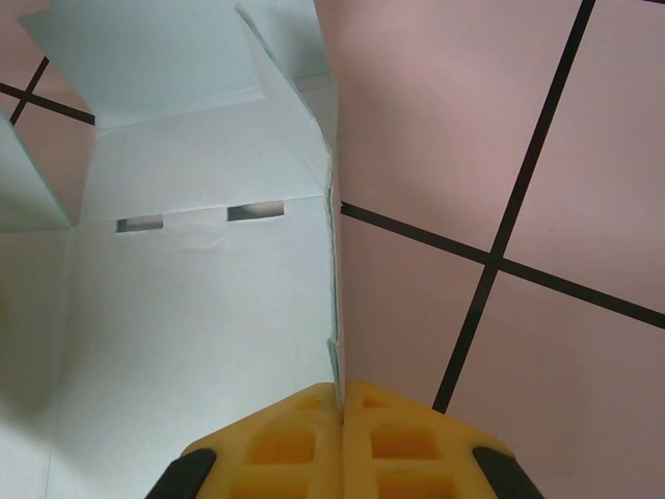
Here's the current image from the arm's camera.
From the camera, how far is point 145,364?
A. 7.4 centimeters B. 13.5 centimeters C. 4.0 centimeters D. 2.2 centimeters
B
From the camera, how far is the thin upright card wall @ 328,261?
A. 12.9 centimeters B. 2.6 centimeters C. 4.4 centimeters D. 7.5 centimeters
A
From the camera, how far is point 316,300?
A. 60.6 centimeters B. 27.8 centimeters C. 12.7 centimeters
C
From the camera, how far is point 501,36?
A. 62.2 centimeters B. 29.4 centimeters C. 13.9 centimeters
C
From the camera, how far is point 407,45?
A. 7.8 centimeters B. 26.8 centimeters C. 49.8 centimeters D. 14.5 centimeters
D
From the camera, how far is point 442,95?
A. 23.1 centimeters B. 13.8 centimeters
B
